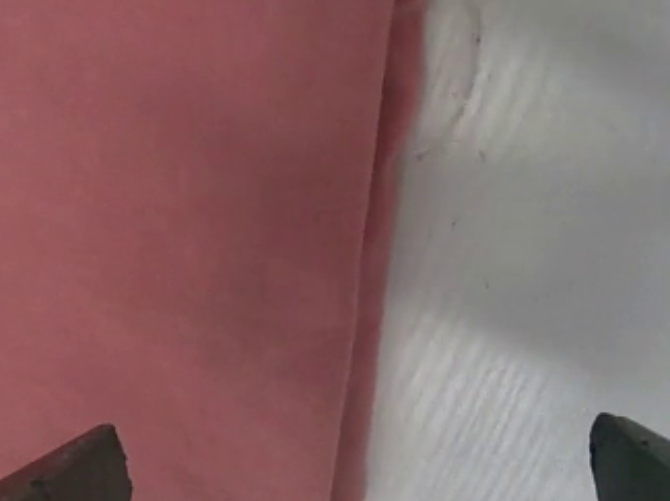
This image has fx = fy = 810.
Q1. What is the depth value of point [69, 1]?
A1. Point [69, 1] lies at roughly 201 millimetres from the camera.

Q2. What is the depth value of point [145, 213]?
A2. Point [145, 213] lies at roughly 209 millimetres from the camera.

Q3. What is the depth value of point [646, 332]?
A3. Point [646, 332] lies at roughly 188 millimetres from the camera.

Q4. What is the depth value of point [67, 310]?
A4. Point [67, 310] lies at roughly 222 millimetres from the camera.

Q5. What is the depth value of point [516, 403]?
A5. Point [516, 403] lies at roughly 203 millimetres from the camera.

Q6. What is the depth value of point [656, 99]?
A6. Point [656, 99] lies at roughly 178 millimetres from the camera.

